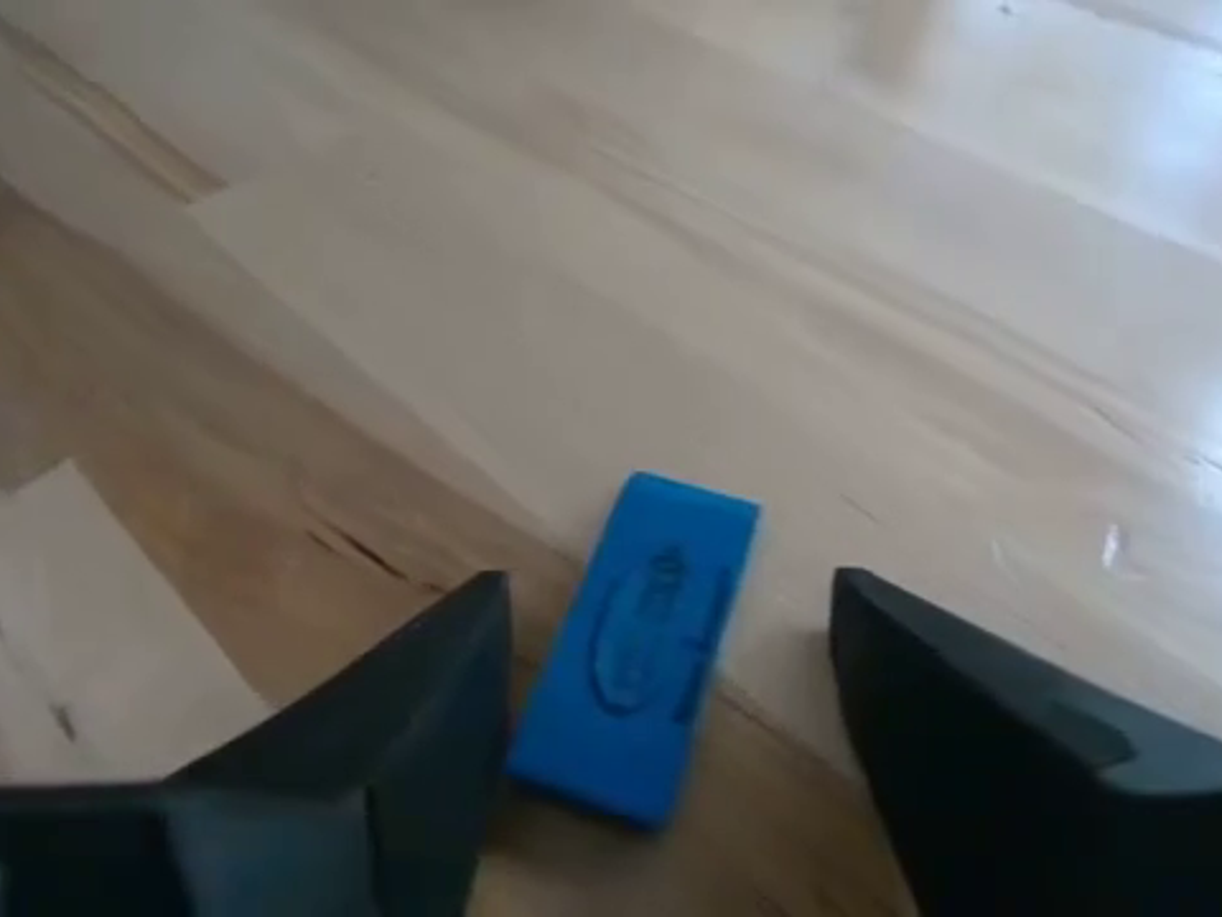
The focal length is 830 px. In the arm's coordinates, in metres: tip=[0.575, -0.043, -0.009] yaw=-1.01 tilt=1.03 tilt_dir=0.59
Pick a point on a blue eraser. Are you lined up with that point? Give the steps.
Blue eraser: at (619, 696)
Spot straight below the gripper: (685, 599)
Offset right in the picture ≈ -0.008 m
Offset up in the picture ≈ -0.017 m
Picture right, in the arm's axes = (cos(yaw), sin(yaw)) = (cos(-1.01), sin(-1.01)) = (0.532, -0.847)
Picture up, in the arm's axes = (-sin(yaw), cos(yaw)) = (0.847, 0.532)
Move = offset right × picture right + offset up × picture up = -0.008 × (0.532, -0.847) + (-0.017) × (0.847, 0.532) = (-0.019, -0.002) m
New position = tip + move = (0.575, -0.043) + (-0.019, -0.002) = (0.556, -0.045) m
Distance to move = √((-0.019)² + (-0.002)²) = 0.019 m
Lined up (within 0.02 m)? 0.019 < 0.02, so yes
